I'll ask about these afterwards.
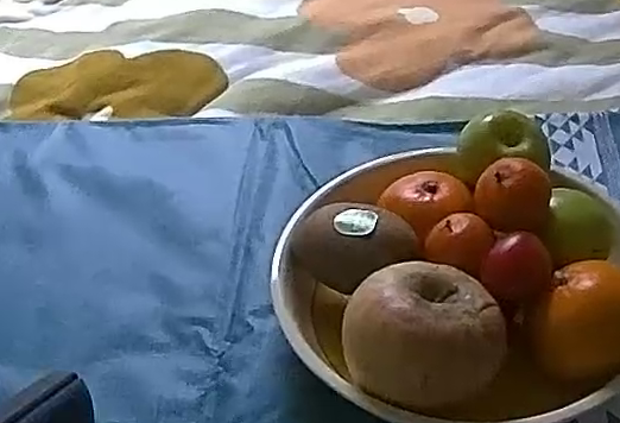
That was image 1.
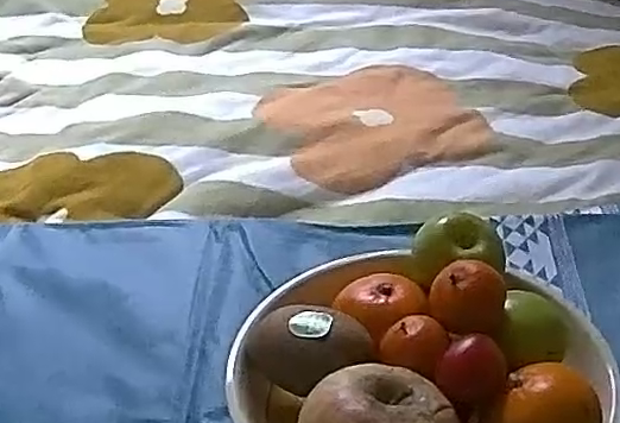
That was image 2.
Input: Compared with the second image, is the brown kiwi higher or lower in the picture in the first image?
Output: higher
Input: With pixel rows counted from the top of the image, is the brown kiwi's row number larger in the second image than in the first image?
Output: yes
